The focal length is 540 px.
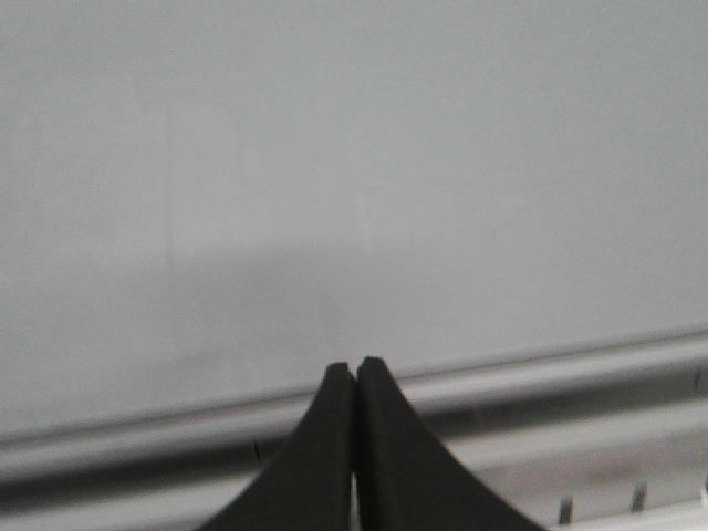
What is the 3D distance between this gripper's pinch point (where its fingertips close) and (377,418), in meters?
0.029

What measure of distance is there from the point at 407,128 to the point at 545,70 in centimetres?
6.3

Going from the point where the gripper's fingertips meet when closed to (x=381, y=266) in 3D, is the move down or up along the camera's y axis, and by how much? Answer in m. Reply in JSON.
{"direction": "up", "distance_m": 0.027}

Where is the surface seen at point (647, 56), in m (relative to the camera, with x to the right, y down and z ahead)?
(0.124, -0.084, 0.234)

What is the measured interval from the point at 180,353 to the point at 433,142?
13.7cm

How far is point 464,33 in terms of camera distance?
0.219 m

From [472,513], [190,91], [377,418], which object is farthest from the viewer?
[190,91]

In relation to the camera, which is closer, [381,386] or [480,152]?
[381,386]

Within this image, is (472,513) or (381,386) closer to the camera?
(472,513)

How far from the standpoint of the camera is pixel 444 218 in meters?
0.231

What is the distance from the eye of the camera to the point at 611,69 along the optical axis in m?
0.231

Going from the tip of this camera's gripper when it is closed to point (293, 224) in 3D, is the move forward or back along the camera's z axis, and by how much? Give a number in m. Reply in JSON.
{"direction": "forward", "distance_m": 0.104}

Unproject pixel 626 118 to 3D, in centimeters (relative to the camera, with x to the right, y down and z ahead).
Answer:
(11.6, -5.8, 23.6)

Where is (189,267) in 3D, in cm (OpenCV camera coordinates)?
(-6.8, 0.5, 21.9)

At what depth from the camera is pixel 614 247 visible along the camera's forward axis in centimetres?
24.6

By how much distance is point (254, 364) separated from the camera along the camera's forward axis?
0.768 feet

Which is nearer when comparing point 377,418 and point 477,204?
point 377,418

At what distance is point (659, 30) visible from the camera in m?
0.234

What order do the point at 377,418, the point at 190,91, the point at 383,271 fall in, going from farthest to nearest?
the point at 383,271 > the point at 190,91 > the point at 377,418

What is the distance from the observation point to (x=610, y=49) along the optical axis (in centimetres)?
23.0

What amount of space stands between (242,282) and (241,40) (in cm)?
9.4

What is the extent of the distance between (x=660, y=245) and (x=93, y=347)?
25.1 centimetres

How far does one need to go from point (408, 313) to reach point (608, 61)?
13.6 centimetres

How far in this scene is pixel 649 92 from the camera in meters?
0.236

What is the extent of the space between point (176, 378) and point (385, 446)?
17.1 cm

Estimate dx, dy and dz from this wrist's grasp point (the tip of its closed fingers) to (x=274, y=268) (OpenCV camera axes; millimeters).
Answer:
(-35, -26, 107)

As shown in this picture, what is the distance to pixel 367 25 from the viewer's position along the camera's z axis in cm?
21.2
